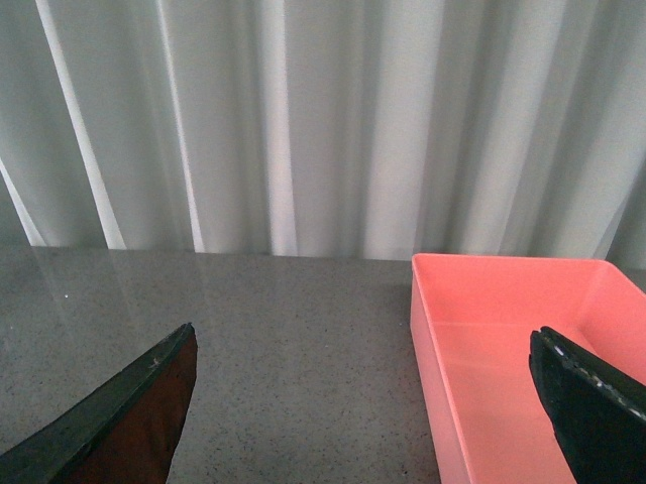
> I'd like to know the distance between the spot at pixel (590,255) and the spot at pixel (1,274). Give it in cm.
Roughly 97.4 cm.
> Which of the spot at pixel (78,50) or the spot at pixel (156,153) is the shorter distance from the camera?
The spot at pixel (78,50).
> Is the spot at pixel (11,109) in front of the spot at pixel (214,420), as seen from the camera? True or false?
False.
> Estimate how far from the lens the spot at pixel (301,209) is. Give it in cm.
Roughly 66.7 cm.
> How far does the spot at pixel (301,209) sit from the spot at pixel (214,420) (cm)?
Roughly 35.9 cm.
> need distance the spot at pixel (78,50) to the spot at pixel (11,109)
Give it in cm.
Roughly 16.7 cm.
